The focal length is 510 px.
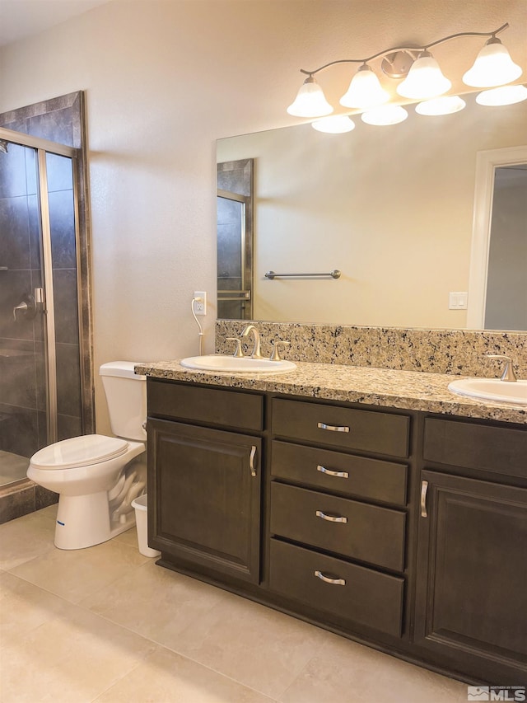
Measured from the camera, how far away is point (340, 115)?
205cm

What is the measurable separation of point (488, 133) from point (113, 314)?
6.62 feet

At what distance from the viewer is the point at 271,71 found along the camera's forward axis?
7.14ft

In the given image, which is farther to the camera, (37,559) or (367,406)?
(37,559)

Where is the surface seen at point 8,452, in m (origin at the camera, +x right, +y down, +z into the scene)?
(-1.48, 0.59, 2.96)

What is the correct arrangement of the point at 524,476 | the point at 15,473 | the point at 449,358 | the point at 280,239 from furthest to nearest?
the point at 15,473, the point at 280,239, the point at 449,358, the point at 524,476

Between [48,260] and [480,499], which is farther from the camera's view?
[48,260]

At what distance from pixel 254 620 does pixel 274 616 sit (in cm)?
8

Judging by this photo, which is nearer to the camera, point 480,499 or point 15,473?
point 480,499

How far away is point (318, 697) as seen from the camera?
1.47m

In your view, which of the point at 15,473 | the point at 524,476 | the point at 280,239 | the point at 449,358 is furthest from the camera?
the point at 15,473

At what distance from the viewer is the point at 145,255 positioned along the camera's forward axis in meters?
2.67

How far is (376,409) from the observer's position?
1.53 metres

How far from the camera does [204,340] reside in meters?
2.48

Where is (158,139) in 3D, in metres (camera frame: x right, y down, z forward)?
(-0.53, -1.06, 2.55)

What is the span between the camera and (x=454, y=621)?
1.46 m

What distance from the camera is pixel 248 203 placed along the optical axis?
229 cm

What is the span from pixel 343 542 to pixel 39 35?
3180mm

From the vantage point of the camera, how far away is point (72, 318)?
2922 millimetres

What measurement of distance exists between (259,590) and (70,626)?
675 mm

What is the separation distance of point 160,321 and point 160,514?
3.35ft

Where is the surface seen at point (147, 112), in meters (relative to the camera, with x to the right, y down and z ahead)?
(-0.59, -1.21, 2.58)

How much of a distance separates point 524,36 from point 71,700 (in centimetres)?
250
